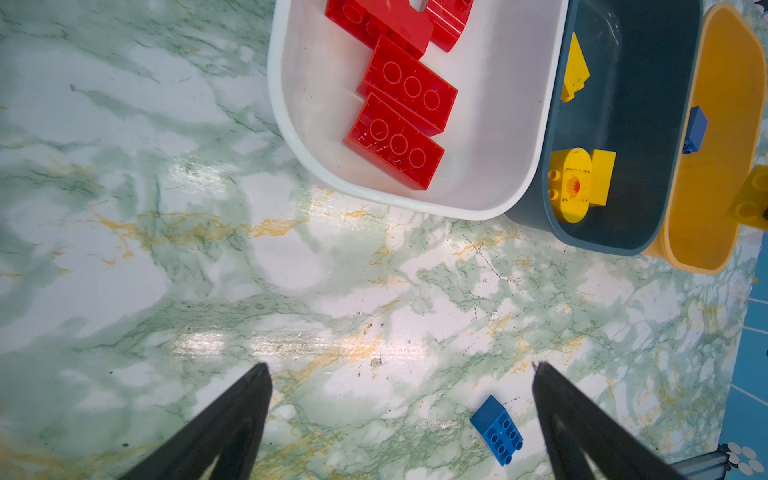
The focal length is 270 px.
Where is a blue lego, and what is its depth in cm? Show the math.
Pixel: (492, 421)
Endpoints: (484, 440), (512, 421)
Size in pixels = √((512 − 484)² + (440 − 421)²) = 34 px
True size ≈ 3.1 cm
Distance = focal length × true size / size in pixels = 270 × 3.1 / 34 = 24.6 cm
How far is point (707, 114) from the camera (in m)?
0.343
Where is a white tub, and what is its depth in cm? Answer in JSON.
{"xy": [500, 65], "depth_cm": 21.7}
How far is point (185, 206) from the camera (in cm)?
16.0
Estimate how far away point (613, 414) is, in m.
0.362
